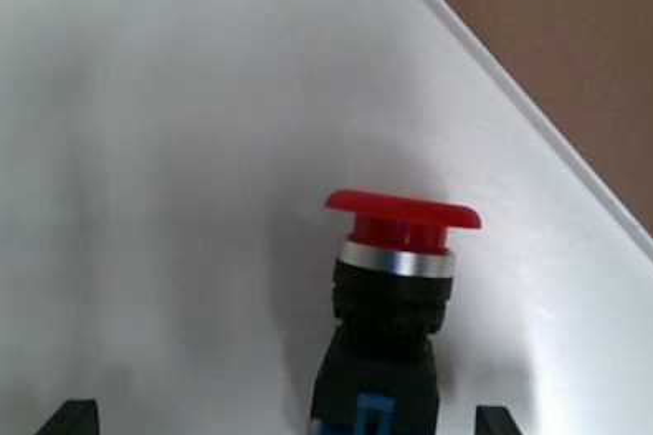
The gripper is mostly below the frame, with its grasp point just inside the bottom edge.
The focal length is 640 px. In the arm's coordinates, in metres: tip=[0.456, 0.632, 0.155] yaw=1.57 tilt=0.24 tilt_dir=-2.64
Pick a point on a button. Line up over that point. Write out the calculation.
Button: at (386, 359)
Going straight down, the gripper lands at: (301, 408)
Offset right in the image ≈ 0.024 m
Offset up in the image ≈ 0.013 m
Image right, in the arm's axes = (cos(yaw), sin(yaw)) = (cos(1.57), sin(1.57)) = (0.001, 1.000)
Image up, in the arm's axes = (-sin(yaw), cos(yaw)) = (-1.000, 0.001)
Move = offset right × image right + offset up × image up = 0.024 × (0.001, 1.000) + 0.013 × (-1.000, 0.001) = (-0.013, 0.024) m
Goal = tip + move = (0.456, 0.632) + (-0.013, 0.024) = (0.443, 0.656) m
Length of the move = √((-0.013)² + 0.024²) = 0.027 m
Lined up already (within 0.02 m)? 0.027 ≥ 0.02, so no
